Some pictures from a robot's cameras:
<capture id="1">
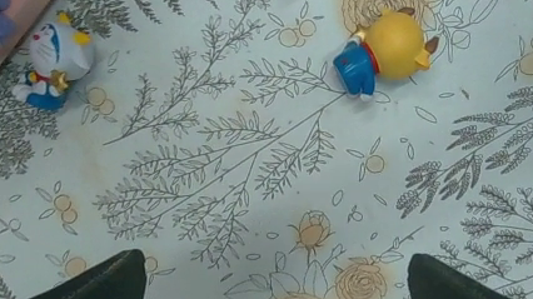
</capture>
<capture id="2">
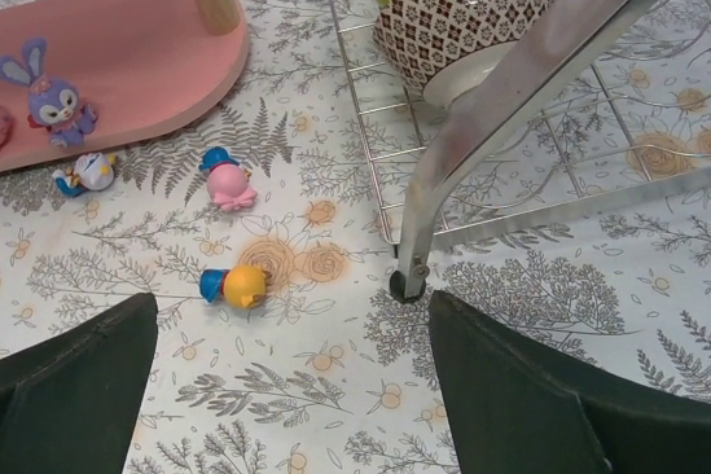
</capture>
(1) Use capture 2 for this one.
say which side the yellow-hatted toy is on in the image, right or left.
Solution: Left.
